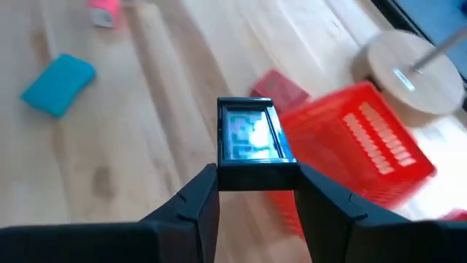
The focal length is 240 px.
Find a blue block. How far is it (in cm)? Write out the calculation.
Pixel: (51, 94)
Endpoints: (38, 109), (79, 59)
Span in pixels = sqrt((79 - 38)**2 + (109 - 59)**2) = 65 px
Real span ~ 6.3 cm
Depth = focal length * real span / span in pixels = 240 * 6.3 / 65 = 23.3 cm
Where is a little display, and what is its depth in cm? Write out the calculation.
Pixel: (250, 139)
Endpoints: (227, 135), (271, 135)
Span in pixels = 271 - 227 = 44 px
Real span ~ 2.1 cm
Depth = focal length * real span / span in pixels = 240 * 2.1 / 44 = 11.5 cm
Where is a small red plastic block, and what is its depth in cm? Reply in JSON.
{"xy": [274, 87], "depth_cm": 26.1}
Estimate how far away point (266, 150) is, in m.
0.106
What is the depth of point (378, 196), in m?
0.236
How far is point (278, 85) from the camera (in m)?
0.263
